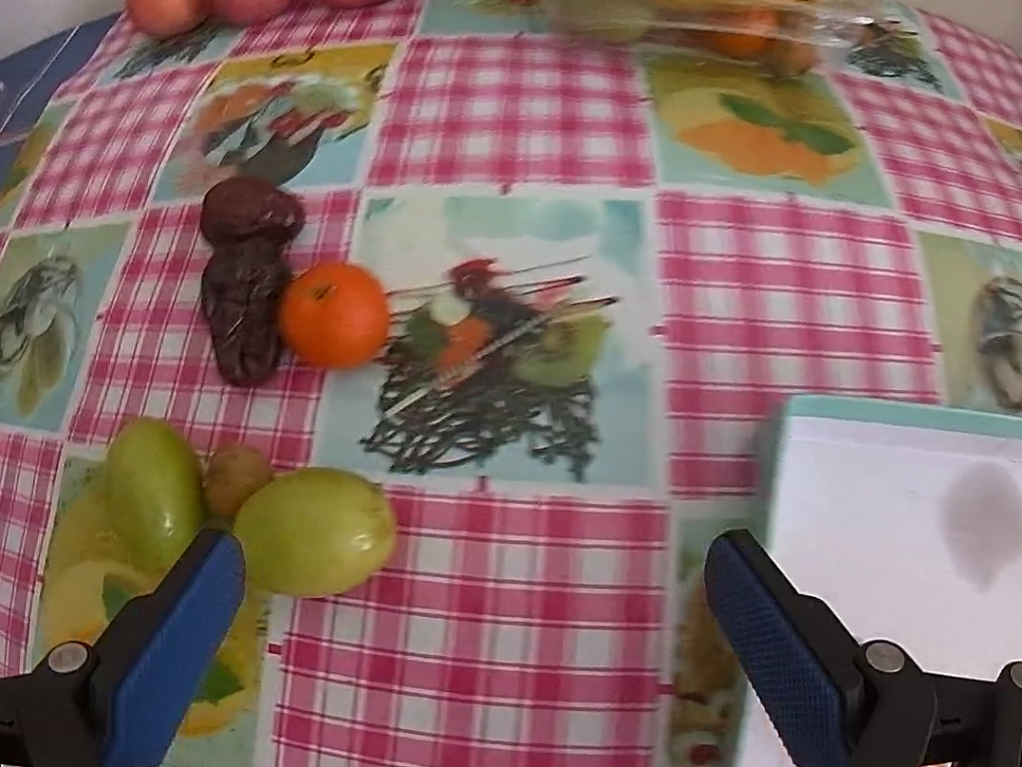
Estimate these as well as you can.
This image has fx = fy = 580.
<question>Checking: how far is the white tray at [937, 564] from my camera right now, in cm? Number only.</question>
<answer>15.3</answer>
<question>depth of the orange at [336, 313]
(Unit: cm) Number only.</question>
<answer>18.8</answer>
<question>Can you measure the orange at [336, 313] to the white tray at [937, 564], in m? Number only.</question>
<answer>0.235</answer>
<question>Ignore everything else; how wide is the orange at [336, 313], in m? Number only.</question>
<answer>0.039</answer>
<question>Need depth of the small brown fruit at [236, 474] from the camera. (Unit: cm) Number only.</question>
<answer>17.6</answer>
